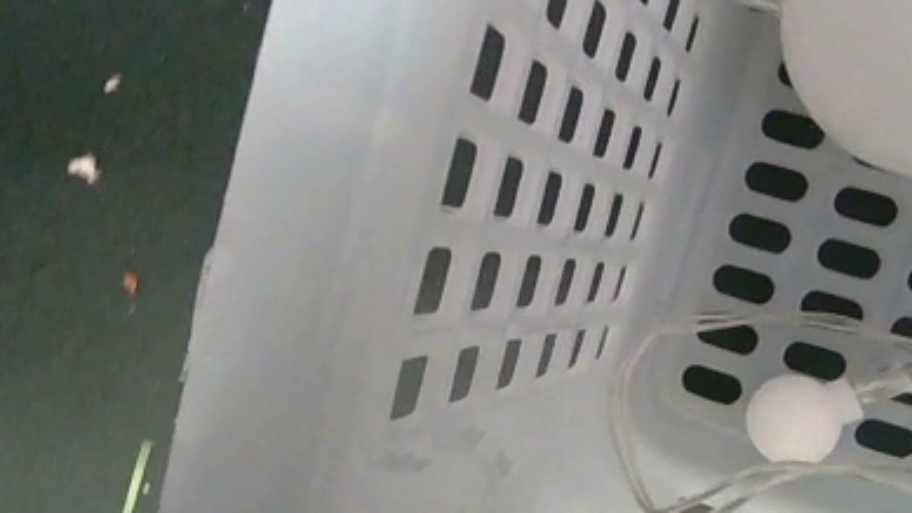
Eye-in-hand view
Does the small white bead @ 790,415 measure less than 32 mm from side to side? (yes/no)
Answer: yes
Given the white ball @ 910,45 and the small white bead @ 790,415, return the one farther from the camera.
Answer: the small white bead
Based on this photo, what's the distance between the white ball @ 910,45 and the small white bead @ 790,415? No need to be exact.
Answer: 7 cm
